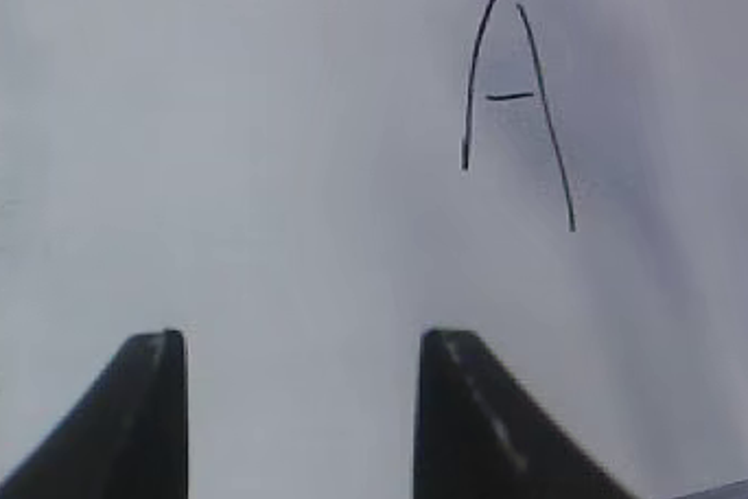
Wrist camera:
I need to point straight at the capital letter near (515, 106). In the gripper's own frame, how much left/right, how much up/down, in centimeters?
Move the gripper 10.4 cm right and 9.9 cm down.
